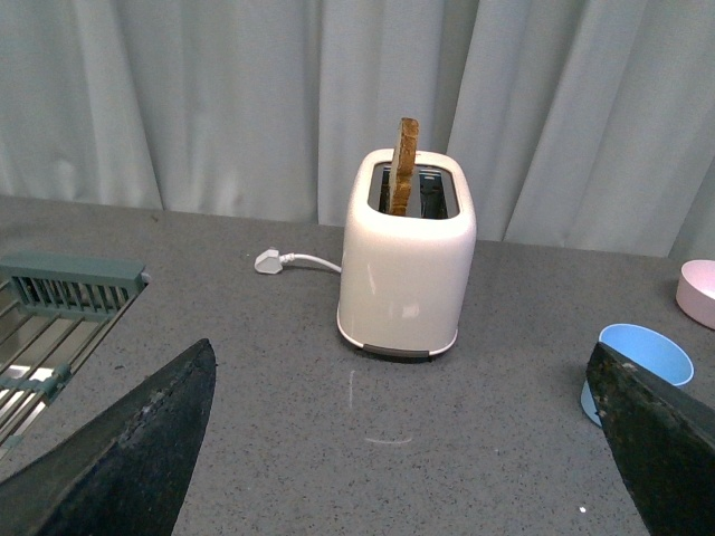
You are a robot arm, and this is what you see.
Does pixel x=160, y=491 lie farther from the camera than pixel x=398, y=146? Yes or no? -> No.
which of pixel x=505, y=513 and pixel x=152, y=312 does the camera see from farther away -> pixel x=152, y=312
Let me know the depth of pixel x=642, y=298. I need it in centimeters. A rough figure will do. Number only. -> 62
